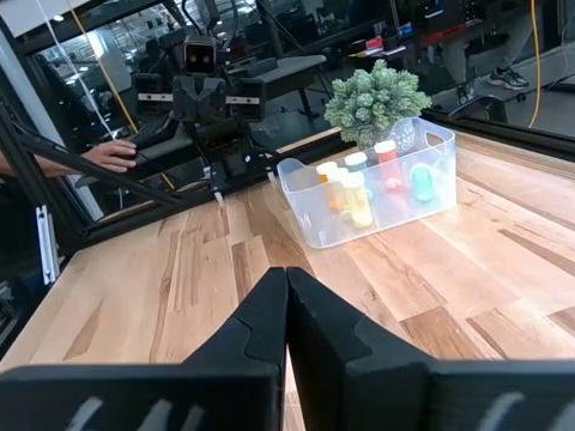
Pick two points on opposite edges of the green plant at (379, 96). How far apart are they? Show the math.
Real size: about 14.0 cm
Opposite edges: (332, 125), (415, 75)
Apparent size = sqrt((415 - 332)^2 + (125 - 75)^2) = 97 px
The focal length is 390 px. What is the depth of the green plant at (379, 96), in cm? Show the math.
Distance from the camera = focal length * real size / apparent size = 390 * 14.0 / 97 = 56.3 cm
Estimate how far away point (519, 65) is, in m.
3.190
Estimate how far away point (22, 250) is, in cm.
81.4
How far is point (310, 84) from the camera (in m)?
1.090
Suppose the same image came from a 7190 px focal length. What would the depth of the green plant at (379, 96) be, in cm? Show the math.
Distance from the camera = focal length * real size / apparent size = 7190 * 14.0 / 97 = 1037.7 cm
